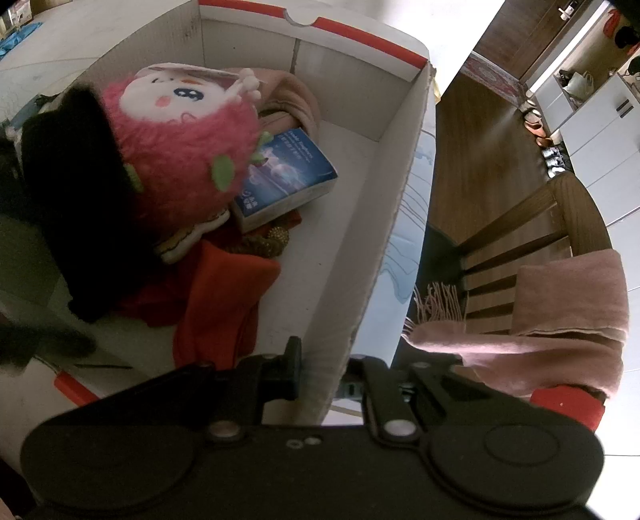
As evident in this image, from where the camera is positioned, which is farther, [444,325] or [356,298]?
[444,325]

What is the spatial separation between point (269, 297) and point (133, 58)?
209 millimetres

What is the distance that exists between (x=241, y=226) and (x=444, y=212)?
3.922 feet

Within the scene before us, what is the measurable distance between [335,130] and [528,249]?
0.438 metres

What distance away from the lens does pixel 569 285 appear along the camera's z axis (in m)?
0.322

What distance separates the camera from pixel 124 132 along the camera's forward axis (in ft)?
0.297

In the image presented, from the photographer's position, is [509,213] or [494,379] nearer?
[494,379]

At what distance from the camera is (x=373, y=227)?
0.474 ft

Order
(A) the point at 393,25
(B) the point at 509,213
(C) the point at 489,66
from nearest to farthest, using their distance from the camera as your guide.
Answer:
(B) the point at 509,213
(A) the point at 393,25
(C) the point at 489,66

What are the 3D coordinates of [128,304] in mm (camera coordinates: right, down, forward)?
(-114, 19, 155)

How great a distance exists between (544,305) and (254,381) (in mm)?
465

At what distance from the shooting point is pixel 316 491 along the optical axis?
0.128 ft

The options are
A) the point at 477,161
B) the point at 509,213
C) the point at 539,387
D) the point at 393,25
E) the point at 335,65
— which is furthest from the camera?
the point at 477,161

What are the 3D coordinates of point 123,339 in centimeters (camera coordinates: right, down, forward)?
(-13.5, 4.6, 17.4)

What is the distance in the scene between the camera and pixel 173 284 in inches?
6.12

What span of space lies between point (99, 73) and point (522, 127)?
2.513 m

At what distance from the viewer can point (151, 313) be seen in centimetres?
17.3

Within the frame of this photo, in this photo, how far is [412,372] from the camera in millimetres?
84

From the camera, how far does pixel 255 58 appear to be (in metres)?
0.211

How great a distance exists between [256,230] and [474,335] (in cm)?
40.6

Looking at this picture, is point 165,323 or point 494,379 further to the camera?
point 494,379

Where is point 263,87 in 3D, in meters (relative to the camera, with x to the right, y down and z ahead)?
(-0.039, -0.139, 0.190)

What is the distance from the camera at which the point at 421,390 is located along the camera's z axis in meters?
0.075
